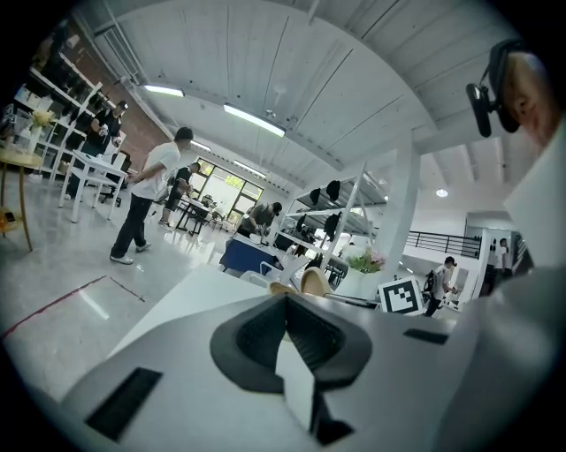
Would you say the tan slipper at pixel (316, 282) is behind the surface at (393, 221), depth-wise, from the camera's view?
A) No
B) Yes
A
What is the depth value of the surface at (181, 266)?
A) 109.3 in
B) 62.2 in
B
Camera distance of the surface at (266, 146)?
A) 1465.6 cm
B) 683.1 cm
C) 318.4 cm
C
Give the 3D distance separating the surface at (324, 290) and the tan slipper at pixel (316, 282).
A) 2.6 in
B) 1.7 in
B
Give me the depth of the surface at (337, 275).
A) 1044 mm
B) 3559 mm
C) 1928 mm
B
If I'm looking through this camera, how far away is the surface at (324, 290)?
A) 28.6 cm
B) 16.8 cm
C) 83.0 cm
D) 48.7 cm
A
